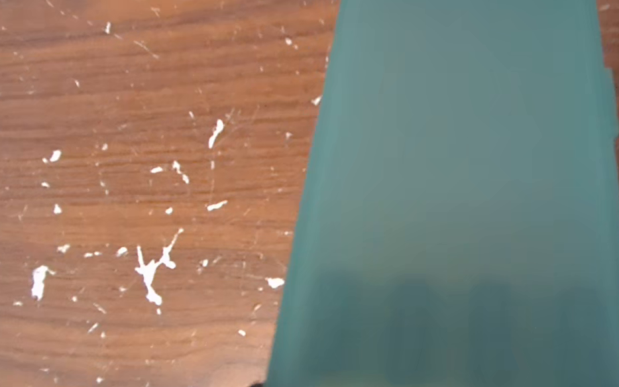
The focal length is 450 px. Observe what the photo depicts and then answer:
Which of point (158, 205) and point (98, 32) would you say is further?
point (98, 32)

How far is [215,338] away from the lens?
0.222m

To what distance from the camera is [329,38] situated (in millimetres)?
214

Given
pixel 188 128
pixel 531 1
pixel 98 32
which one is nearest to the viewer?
pixel 531 1

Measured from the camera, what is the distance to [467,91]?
0.311 feet

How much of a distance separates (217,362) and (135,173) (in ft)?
0.310

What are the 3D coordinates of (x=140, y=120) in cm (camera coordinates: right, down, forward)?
(-8.0, -3.5, 25.0)

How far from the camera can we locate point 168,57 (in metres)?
0.247

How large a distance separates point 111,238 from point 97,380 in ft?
0.197

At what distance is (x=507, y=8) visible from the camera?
0.100 metres

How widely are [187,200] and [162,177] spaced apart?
0.018m

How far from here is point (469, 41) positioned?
0.100m

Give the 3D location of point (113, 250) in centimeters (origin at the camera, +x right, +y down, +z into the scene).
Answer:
(-8.8, 2.4, 24.8)

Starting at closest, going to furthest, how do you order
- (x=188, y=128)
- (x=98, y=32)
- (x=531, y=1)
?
(x=531, y=1)
(x=188, y=128)
(x=98, y=32)

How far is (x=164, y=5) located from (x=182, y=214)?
10.3 cm

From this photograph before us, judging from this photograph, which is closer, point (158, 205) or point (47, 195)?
point (158, 205)

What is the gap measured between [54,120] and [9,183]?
3.7cm

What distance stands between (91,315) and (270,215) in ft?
0.323

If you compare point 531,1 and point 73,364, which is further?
point 73,364

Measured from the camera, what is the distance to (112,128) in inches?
10.06

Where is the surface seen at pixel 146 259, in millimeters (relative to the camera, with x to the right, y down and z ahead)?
(-72, 28, 240)

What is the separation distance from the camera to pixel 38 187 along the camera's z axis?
0.269m

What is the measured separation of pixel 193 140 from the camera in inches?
9.31
